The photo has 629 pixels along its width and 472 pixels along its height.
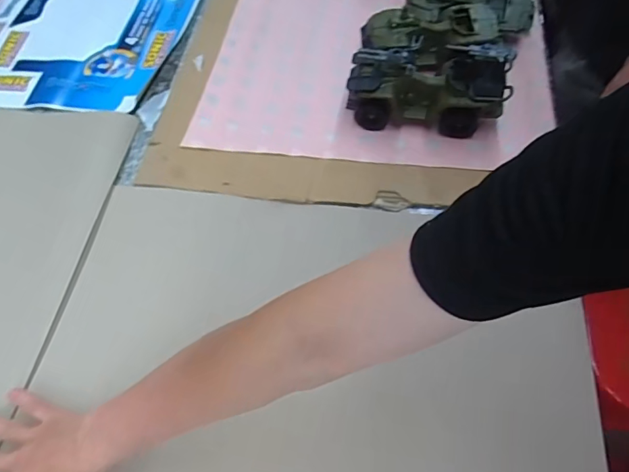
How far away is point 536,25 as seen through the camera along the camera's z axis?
0.687 meters

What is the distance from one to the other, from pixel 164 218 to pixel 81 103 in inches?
9.00

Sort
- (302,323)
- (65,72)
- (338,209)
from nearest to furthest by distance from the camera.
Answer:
(302,323)
(338,209)
(65,72)

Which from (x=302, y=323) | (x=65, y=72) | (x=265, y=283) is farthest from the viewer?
(x=65, y=72)

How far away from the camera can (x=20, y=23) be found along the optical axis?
2.534 ft

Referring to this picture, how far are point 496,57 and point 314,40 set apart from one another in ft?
0.993

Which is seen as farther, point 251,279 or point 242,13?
point 242,13

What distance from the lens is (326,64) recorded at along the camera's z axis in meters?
0.685

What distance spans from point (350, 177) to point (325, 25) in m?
0.291

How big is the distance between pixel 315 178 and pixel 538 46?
387mm

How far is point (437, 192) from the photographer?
1.892 ft

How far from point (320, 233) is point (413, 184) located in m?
0.132

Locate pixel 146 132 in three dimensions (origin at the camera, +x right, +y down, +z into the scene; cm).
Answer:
(-23.0, -14.3, 65.7)

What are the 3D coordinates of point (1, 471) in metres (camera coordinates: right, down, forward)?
(-0.276, 0.207, 0.452)

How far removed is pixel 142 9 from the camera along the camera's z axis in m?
0.778

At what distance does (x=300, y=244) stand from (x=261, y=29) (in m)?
0.360

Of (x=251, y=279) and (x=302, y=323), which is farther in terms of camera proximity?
(x=251, y=279)

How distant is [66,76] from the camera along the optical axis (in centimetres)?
70.7

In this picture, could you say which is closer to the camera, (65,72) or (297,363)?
(297,363)

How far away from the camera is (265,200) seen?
1.937 feet

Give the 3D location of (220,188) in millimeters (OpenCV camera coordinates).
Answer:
(-117, -61, 598)

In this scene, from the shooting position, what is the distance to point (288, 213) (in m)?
0.594

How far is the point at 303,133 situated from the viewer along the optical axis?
631mm
